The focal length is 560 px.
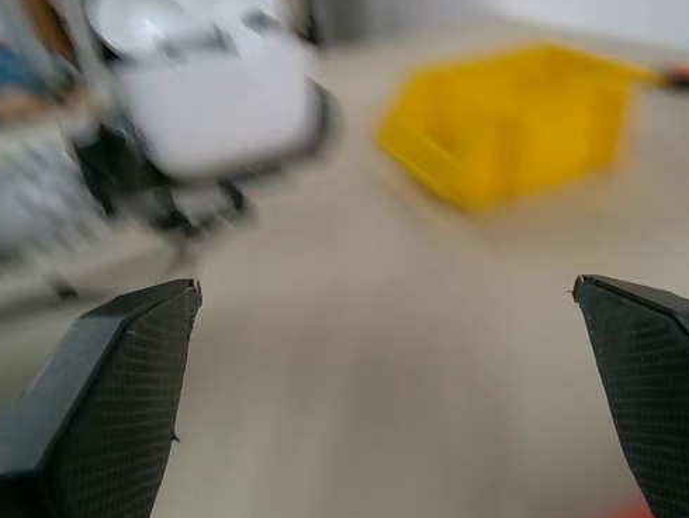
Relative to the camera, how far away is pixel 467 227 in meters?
0.403

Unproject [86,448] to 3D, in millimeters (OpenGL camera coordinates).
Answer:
(-28, -21, -62)

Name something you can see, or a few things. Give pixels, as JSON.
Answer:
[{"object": "bin", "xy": [526, 116]}, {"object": "held case", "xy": [210, 82]}]

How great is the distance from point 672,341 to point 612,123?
1.303ft

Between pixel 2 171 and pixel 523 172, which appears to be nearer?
pixel 2 171

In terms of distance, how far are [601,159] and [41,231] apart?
0.394 metres

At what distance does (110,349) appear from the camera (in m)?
0.068

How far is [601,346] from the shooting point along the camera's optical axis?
3.71 inches

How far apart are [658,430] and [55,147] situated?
0.273 m

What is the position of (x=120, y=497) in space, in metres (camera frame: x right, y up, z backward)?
(-0.028, -0.029, -0.069)

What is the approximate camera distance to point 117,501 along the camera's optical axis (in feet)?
0.223

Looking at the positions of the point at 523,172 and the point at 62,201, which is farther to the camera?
the point at 523,172

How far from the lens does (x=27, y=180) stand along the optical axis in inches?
10.34

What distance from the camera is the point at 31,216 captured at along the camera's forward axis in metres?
0.266

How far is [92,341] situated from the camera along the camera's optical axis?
7.0 cm

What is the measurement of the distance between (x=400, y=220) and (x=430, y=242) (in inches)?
1.57

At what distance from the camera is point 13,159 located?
26.5 centimetres
